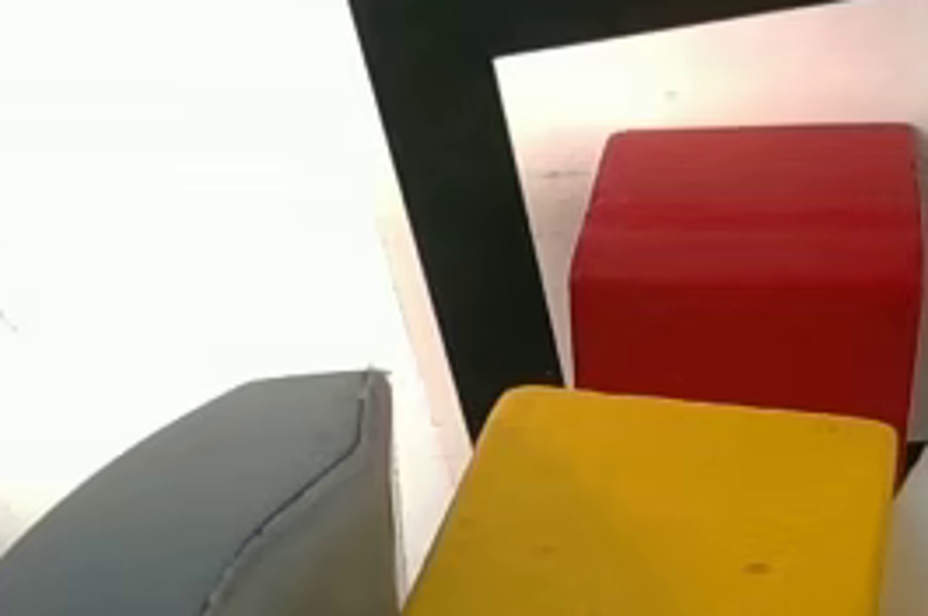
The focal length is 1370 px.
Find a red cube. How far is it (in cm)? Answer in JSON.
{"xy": [747, 257], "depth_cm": 15.9}
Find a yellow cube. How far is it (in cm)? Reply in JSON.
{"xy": [726, 589], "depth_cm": 10.5}
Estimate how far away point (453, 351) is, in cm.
22.0
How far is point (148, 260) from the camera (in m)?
0.223
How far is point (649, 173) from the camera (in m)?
0.179
